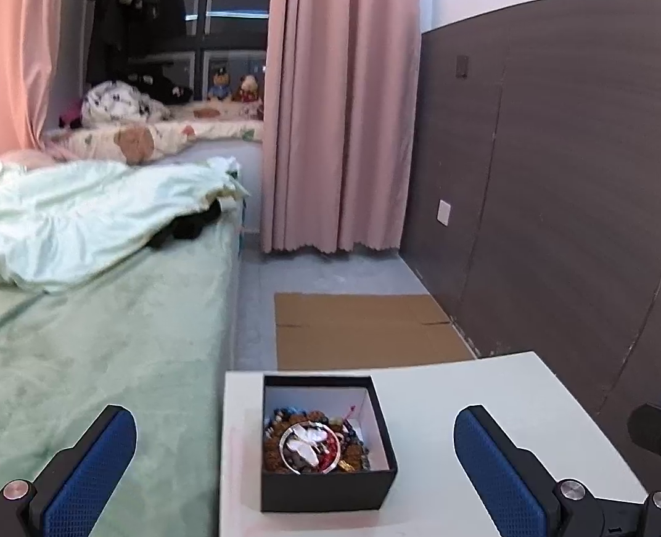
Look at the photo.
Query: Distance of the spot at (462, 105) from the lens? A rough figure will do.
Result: Approximately 134 centimeters.
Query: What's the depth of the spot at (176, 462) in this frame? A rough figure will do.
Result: Around 30 centimeters.
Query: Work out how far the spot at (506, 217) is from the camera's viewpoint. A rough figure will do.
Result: Estimated at 112 centimeters.
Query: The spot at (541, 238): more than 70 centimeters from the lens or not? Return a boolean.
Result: True
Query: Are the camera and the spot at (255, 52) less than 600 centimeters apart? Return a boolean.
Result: True
